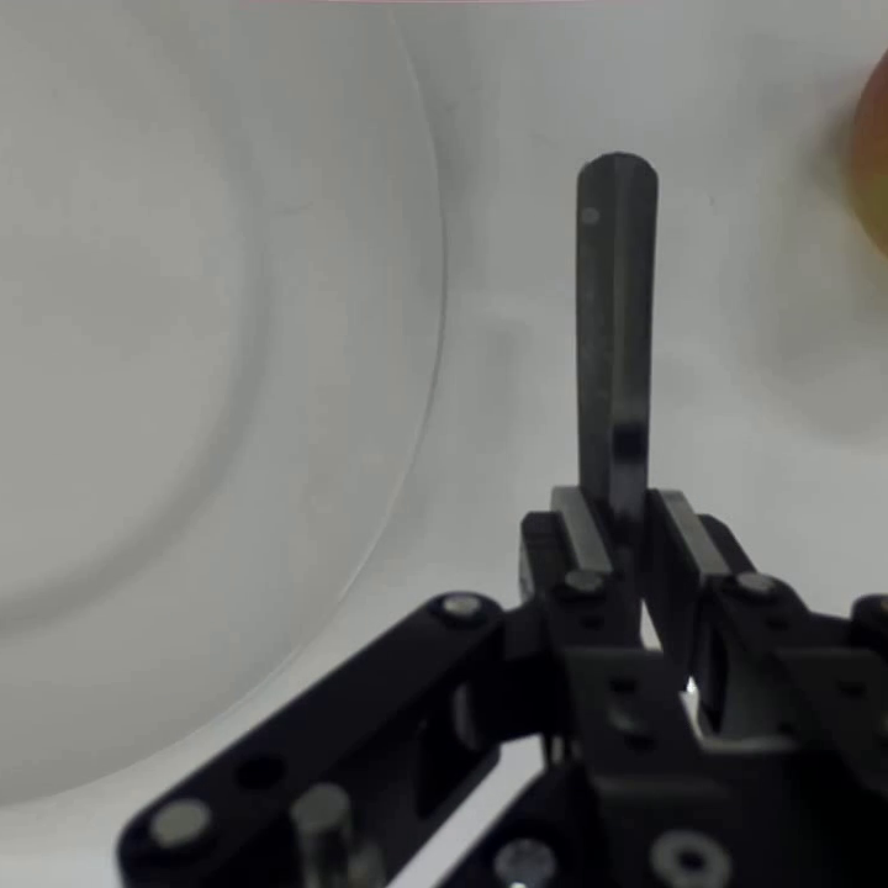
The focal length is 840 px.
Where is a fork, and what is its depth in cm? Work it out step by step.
Position in the image: (616, 321)
Edge pixels: (612, 515), (617, 153)
Size in the image = sqrt((617 - 612)**2 + (515 - 153)**2) = 362 px
True size ~ 6.9 cm
Depth = focal length * true size / size in the image = 840 * 6.9 / 362 = 16.0 cm
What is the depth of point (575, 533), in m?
0.148
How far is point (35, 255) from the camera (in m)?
0.199
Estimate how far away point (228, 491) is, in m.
0.207
